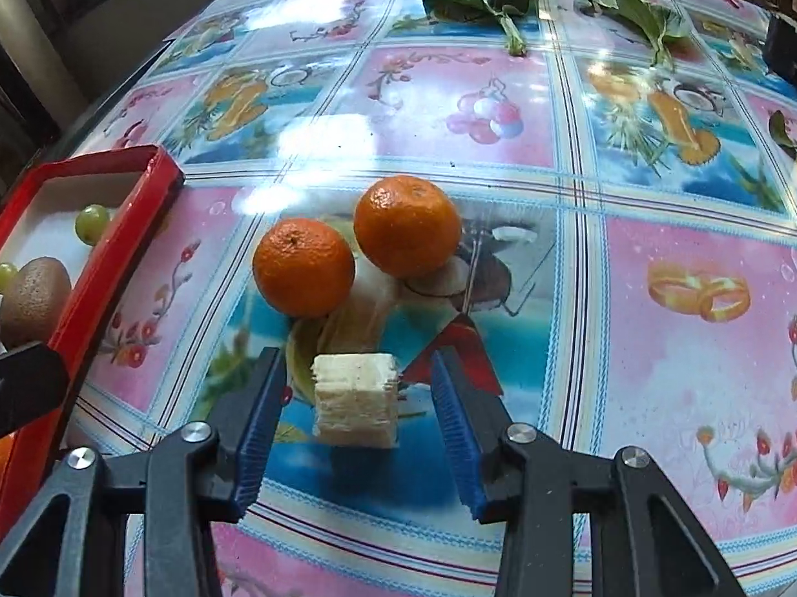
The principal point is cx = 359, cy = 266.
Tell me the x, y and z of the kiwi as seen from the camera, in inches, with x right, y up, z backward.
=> [-6.3, -0.8, -6.0]
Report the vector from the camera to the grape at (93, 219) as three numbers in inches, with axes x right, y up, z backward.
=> [-6.1, 0.9, -7.8]
